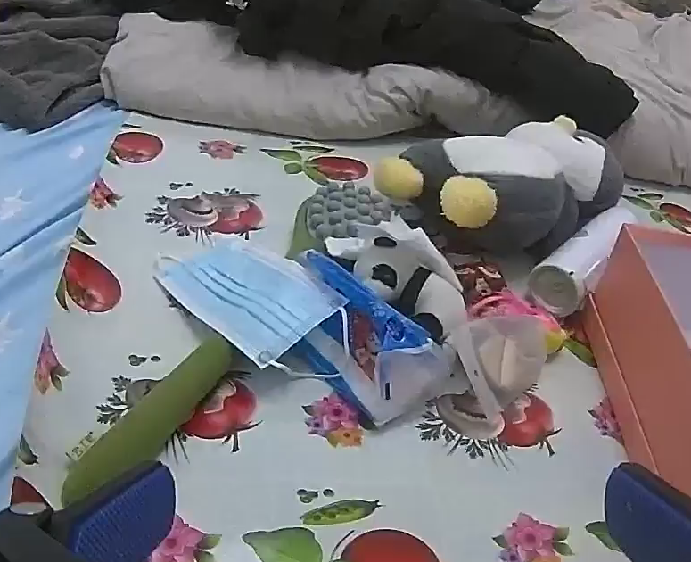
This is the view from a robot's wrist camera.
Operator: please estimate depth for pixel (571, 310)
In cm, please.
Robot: The depth is 64.6 cm.
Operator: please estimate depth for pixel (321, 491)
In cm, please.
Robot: The depth is 46.1 cm.
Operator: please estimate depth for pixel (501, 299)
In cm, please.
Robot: The depth is 61.6 cm.
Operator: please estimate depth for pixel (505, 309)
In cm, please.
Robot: The depth is 61.2 cm.
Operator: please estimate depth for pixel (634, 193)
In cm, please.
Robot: The depth is 91.6 cm.
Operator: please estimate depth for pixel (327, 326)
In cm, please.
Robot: The depth is 55.2 cm.
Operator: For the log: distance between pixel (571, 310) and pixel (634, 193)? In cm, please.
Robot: I get 37.1 cm.
